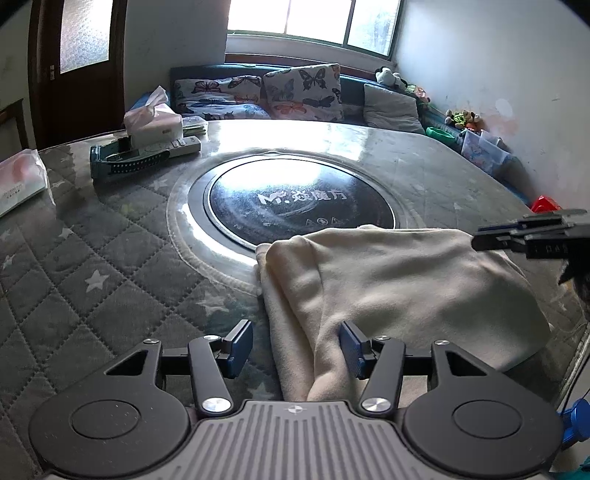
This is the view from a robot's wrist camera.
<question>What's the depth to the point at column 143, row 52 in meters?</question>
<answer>1.299</answer>
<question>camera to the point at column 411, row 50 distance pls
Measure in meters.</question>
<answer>2.250</answer>
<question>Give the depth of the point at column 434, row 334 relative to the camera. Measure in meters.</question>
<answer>0.176</answer>
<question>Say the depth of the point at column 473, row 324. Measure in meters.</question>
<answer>0.186</answer>
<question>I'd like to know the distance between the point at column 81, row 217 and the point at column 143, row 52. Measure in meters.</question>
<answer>1.966</answer>
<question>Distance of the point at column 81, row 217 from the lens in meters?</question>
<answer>0.240</answer>
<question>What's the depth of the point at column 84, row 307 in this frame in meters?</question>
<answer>0.166</answer>
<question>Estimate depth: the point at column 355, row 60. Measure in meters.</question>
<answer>2.395</answer>
